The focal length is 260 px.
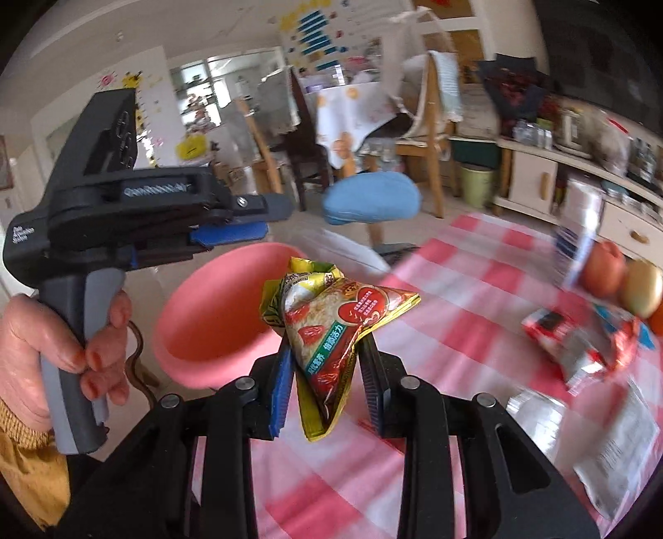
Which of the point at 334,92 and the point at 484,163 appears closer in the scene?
the point at 334,92

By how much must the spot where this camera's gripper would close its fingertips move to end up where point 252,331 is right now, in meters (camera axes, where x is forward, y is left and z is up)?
(0.244, 0.117, -0.057)

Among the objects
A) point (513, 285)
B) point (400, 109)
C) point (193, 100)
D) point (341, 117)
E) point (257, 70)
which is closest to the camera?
point (513, 285)

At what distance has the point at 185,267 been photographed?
1.612 meters

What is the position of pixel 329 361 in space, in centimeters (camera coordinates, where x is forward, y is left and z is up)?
(9.1, -0.1, -3.4)

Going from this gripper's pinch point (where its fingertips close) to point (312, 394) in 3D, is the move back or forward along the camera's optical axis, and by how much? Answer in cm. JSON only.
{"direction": "back", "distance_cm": 3.6}

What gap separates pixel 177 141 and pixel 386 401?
3.441 meters

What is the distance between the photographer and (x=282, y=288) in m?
0.116

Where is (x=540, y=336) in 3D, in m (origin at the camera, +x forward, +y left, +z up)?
(0.176, -0.207, -0.064)

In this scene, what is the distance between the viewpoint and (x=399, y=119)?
1111 millimetres

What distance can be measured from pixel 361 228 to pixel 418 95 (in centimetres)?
80.6

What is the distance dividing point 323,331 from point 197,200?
7.4 centimetres

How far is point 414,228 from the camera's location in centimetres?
126.0

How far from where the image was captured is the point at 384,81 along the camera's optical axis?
0.967 m

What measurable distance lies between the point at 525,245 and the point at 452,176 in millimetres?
1302

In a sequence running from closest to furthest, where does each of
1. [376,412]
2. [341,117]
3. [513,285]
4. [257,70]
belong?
[376,412], [513,285], [341,117], [257,70]

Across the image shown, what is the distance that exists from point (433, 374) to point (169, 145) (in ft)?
11.098

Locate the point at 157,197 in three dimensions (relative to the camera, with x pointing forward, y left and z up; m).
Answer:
(0.082, 0.068, 0.029)

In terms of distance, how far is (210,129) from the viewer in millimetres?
2717

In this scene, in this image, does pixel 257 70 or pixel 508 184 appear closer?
pixel 508 184

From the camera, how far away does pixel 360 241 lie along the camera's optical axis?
4.131 ft

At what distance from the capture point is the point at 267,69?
12.082ft

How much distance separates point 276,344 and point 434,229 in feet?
3.920

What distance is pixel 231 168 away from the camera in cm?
307.3

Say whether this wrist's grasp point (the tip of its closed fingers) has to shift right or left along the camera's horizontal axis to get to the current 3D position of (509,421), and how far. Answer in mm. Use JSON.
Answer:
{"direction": "right", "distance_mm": 54}

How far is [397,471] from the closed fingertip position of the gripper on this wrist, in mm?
127

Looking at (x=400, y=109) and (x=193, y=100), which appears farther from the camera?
(x=193, y=100)
